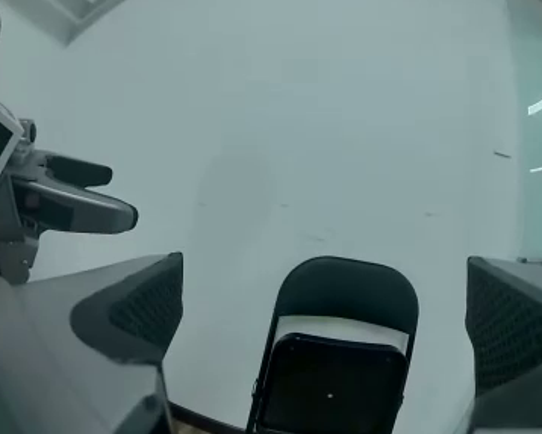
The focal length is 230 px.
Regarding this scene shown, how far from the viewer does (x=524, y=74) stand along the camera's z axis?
1.564ft

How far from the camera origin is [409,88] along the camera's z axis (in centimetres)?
62.8

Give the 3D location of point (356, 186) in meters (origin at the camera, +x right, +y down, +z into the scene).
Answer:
(0.277, -0.091, 0.707)

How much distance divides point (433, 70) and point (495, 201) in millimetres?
570

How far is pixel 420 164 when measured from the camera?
655mm

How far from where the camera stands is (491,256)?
0.628 metres

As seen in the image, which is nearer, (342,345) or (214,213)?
(342,345)

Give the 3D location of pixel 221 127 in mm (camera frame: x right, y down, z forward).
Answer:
(-185, -310, 780)

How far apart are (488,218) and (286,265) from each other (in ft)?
2.455

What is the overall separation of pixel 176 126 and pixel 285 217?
535 mm

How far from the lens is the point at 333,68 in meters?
0.676

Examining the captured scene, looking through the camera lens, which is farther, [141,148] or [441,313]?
[141,148]

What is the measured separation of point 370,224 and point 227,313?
1.888 ft

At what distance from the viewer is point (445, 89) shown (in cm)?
59.7

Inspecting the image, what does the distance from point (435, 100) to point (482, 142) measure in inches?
9.87

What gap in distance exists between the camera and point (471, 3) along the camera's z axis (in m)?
0.488

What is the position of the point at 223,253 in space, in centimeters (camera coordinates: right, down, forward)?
(-16.2, 12.5, 81.2)

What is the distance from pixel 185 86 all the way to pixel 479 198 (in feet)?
3.957

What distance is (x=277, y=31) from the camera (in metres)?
0.701

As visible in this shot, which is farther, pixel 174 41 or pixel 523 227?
pixel 174 41

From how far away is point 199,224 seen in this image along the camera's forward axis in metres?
0.825
